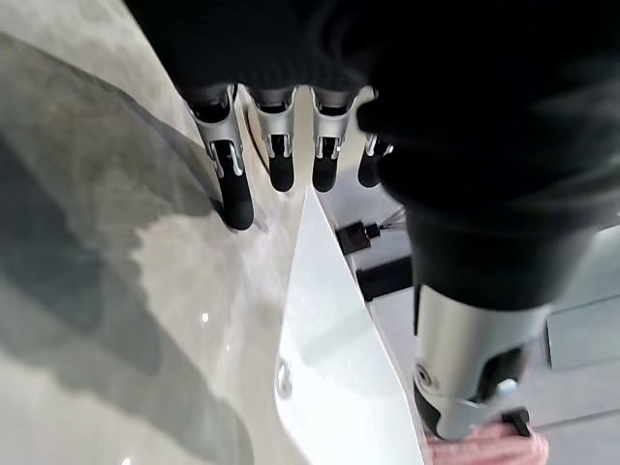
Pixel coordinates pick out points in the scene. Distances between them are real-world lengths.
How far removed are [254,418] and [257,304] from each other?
4.8 cm

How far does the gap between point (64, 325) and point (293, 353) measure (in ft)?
1.491

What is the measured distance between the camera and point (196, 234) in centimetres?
10.9

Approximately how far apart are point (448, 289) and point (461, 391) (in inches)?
1.70

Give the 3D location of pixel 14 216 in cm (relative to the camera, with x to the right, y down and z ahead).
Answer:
(-6.1, -0.7, 6.1)

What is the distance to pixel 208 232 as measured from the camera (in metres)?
0.115

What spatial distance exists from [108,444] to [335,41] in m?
0.090

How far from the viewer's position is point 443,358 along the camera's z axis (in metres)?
0.076

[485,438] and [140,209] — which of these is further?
[485,438]

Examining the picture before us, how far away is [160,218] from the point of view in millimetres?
98

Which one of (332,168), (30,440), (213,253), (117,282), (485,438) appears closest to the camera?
(30,440)

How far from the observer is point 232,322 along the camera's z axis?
12.3 cm

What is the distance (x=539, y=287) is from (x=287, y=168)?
0.449ft

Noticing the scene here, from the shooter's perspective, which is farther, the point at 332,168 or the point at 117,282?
the point at 332,168

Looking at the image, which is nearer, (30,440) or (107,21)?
(30,440)

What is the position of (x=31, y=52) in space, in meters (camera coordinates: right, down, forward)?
(-0.071, -0.049, 0.074)

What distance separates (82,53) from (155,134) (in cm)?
2.6

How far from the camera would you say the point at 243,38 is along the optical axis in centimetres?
4.9

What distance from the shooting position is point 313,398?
0.487 meters

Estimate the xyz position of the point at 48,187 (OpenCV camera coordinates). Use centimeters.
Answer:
(-6.0, -1.4, 6.8)

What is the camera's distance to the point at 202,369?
99 millimetres

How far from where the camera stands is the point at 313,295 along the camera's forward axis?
46.2 centimetres

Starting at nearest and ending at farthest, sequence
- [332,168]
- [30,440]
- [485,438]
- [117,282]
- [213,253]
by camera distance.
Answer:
1. [30,440]
2. [117,282]
3. [213,253]
4. [332,168]
5. [485,438]
